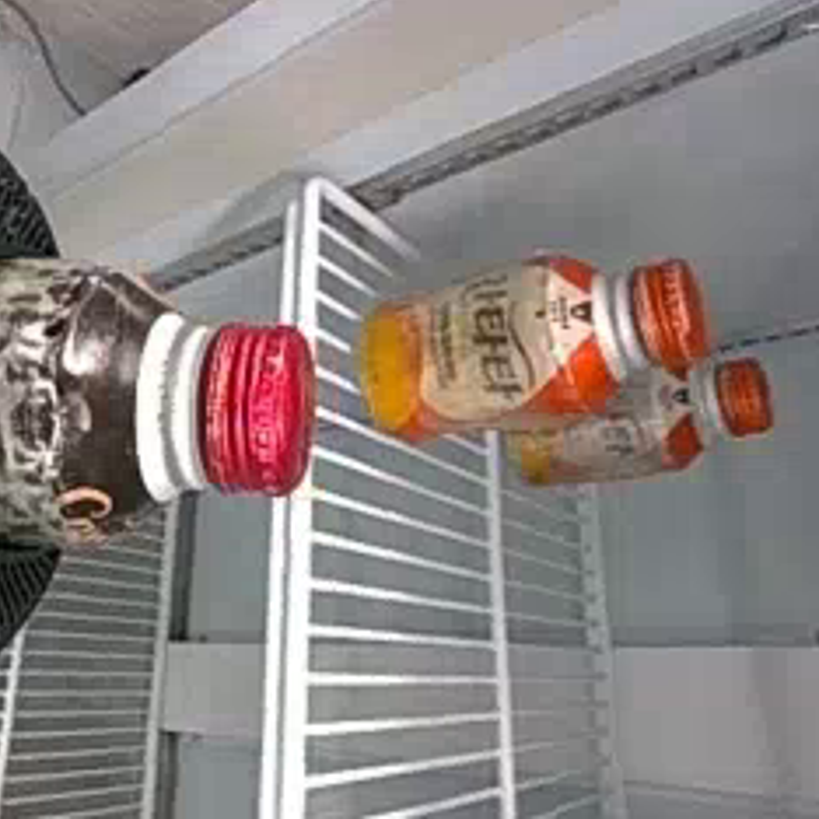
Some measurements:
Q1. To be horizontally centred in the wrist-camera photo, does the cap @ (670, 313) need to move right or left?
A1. left

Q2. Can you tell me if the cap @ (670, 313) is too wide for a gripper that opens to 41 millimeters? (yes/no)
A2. no

